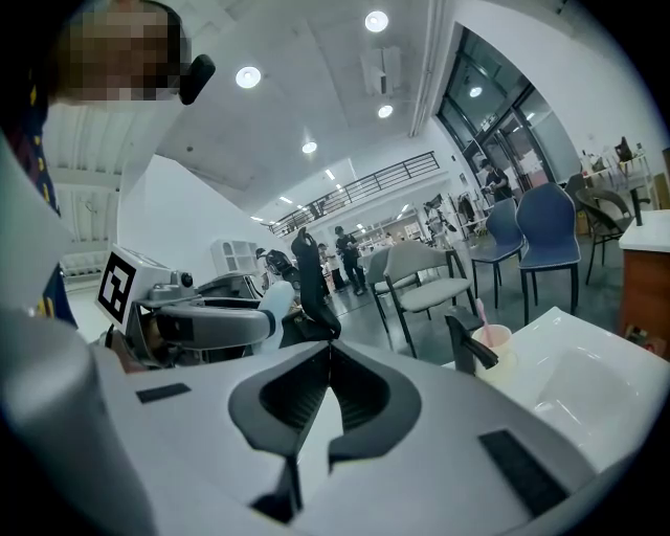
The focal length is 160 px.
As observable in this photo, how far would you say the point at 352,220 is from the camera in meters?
5.88

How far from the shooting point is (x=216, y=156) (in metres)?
3.91

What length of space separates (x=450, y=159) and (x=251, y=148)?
263.50 inches

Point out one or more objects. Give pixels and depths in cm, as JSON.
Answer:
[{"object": "soap", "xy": [274, 300], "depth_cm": 14.4}]

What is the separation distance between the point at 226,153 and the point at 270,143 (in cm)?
152.1

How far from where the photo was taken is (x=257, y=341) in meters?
0.12

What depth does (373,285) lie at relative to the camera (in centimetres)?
156.9

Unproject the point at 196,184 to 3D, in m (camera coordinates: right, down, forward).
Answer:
(-2.645, -1.526, 2.249)

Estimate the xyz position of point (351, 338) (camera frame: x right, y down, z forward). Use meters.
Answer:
(0.179, 0.811, 1.632)

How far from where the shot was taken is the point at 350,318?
225.2 cm

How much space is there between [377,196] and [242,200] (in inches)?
220.46

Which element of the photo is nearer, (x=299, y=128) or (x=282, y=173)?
(x=299, y=128)

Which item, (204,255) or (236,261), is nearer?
(204,255)

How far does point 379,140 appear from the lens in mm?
5095

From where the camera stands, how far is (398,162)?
203.32 inches

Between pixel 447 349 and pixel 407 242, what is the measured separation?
83.8 centimetres

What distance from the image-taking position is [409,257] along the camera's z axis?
1164mm

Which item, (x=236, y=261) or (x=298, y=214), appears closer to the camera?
(x=236, y=261)
